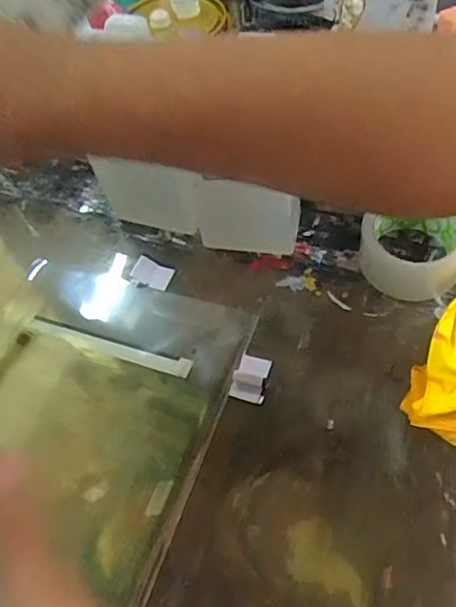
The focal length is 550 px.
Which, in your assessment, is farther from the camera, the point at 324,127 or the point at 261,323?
the point at 261,323

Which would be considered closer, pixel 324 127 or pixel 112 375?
pixel 324 127

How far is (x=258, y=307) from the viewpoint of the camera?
52.1cm

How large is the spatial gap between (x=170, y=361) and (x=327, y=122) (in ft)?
1.022

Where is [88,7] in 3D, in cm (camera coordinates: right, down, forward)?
(-7.0, -14.9, 27.3)

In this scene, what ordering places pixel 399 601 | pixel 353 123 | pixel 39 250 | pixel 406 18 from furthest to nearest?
pixel 39 250
pixel 406 18
pixel 399 601
pixel 353 123

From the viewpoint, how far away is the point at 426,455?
429 mm

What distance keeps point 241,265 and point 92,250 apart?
15.3 centimetres

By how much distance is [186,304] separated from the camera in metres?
0.537

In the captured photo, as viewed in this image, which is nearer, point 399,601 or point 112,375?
point 399,601

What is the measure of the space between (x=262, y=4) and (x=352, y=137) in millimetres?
356

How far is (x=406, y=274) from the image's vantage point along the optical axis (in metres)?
0.507

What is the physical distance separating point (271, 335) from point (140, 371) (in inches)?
4.76

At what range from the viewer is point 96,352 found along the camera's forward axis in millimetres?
509

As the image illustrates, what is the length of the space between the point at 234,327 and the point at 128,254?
0.442 ft

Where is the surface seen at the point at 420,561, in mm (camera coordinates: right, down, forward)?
(142, 188, 408)

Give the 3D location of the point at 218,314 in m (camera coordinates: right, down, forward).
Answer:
(-0.007, 0.009, 0.525)

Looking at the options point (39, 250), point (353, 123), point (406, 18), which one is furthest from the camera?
point (39, 250)

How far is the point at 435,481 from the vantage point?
419mm

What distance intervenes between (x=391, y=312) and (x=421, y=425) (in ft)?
0.358

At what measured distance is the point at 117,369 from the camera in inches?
19.92

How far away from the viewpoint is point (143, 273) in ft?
1.823

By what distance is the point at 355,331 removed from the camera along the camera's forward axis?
19.56 inches
